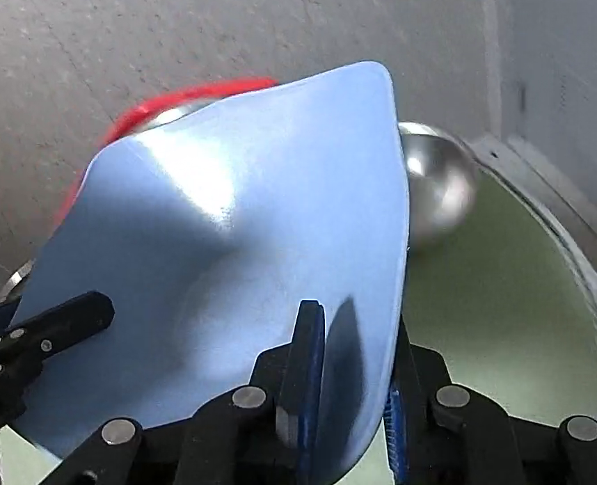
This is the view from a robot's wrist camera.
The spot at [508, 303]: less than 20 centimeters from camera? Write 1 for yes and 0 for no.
0
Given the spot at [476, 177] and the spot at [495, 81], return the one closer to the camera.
the spot at [476, 177]
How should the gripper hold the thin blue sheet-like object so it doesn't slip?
Pinch it firmly by its edge between the fingers and move it slowly.
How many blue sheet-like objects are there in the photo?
There is one blue sheet-like object.
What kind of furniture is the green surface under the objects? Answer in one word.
Table
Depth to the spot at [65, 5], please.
80.6 centimeters
